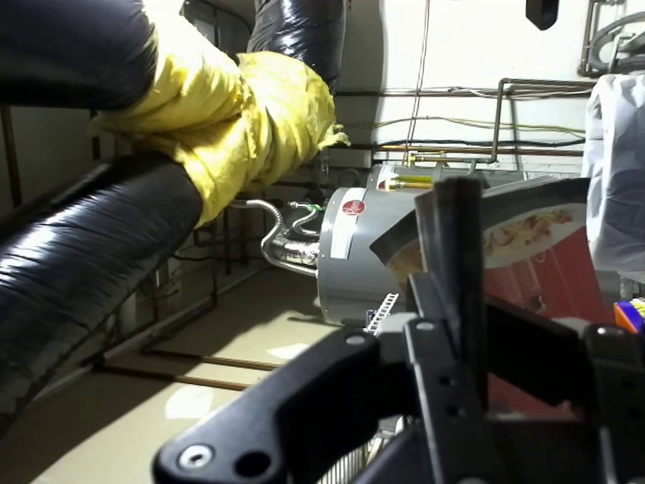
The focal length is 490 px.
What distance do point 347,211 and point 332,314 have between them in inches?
13.78

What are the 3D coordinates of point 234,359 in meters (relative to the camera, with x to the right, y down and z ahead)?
(-0.281, 0.377, 1.606)

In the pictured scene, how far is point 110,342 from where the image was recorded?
1.666 m

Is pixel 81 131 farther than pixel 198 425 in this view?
Yes

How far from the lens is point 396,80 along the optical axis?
7.953 feet

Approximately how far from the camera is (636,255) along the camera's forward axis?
2.294 ft

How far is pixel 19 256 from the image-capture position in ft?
3.558

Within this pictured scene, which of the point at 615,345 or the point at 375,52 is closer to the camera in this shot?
the point at 615,345

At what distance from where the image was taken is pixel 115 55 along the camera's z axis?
46.24 inches

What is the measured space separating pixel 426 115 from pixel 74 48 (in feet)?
5.516

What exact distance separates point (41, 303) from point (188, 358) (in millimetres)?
609

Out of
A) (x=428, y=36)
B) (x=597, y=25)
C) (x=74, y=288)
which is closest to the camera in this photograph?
(x=74, y=288)

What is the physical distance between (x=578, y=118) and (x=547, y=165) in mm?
249

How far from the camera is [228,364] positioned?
1.573m

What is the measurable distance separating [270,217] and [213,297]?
0.499m

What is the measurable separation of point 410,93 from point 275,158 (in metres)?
0.961

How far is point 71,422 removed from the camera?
1263mm

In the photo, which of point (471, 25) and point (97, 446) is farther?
point (471, 25)

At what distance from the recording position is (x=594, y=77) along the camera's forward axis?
83.34 inches

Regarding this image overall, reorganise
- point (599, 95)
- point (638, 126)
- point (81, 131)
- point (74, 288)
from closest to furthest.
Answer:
point (638, 126)
point (599, 95)
point (74, 288)
point (81, 131)

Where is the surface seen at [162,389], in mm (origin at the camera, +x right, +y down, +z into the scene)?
(-446, 414, 1414)

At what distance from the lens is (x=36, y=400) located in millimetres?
1362

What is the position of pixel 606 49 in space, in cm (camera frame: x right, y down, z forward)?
(122.9, -83.5, 206.2)
